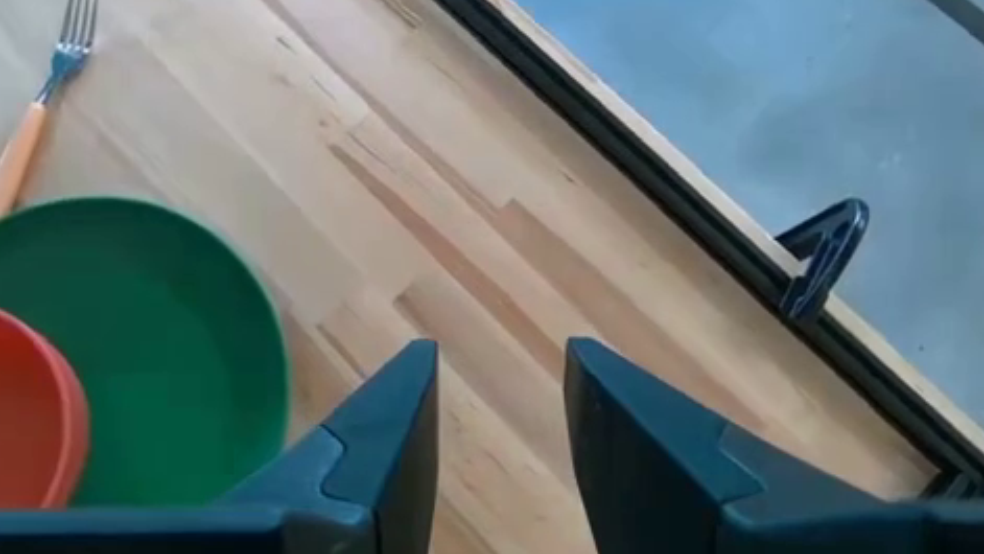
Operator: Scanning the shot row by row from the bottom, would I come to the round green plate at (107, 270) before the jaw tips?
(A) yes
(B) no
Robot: (B)
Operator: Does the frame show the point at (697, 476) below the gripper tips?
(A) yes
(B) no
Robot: (A)
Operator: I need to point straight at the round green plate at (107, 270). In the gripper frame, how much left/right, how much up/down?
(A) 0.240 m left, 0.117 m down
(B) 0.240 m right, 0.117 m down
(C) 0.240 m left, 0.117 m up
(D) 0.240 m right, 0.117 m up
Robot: (A)
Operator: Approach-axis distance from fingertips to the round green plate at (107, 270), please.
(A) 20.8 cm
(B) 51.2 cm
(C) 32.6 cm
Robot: (C)
